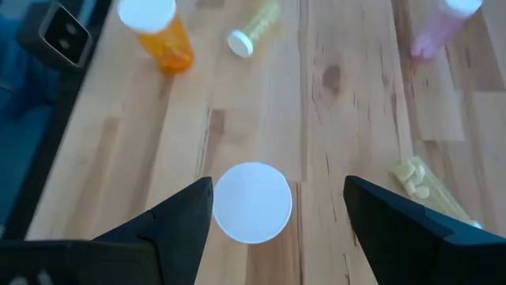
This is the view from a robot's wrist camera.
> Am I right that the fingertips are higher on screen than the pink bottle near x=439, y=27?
no
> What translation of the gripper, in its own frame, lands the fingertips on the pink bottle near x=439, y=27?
right: 137 mm, up: 71 mm, forward: 131 mm
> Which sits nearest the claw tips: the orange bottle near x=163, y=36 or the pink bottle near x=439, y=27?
the orange bottle
